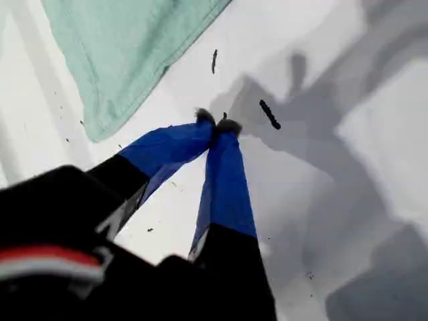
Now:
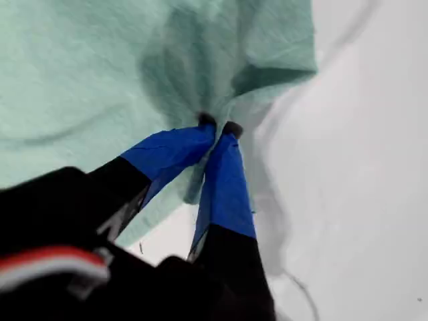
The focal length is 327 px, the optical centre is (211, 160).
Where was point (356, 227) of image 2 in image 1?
out of view
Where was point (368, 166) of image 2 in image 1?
out of view
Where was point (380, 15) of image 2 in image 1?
out of view
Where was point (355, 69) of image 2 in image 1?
out of view
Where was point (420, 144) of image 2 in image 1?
out of view
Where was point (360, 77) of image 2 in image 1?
out of view
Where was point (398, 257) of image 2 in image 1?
out of view
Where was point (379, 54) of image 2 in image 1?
out of view
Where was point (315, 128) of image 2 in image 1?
out of view
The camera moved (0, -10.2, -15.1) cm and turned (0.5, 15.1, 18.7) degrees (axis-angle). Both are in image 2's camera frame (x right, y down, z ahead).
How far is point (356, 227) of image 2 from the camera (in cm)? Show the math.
Match in image 1: out of view, so can't triangulate
Depth by eye: about 22.7 cm
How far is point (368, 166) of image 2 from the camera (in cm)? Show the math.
Match in image 1: out of view, so can't triangulate
Depth by eye: about 20.8 cm
